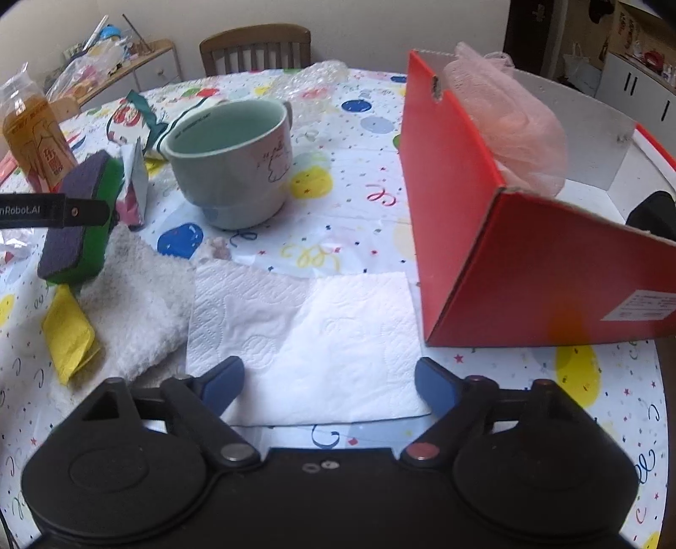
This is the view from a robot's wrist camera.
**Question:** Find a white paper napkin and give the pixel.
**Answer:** (322, 338)

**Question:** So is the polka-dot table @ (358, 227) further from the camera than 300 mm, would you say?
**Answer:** no

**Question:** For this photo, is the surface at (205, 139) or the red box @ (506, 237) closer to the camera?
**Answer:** red box @ (506, 237)

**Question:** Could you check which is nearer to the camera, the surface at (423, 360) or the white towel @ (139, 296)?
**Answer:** surface at (423, 360)

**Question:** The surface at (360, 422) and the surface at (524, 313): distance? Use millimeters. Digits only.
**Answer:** 96

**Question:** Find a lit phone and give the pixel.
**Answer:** not visible

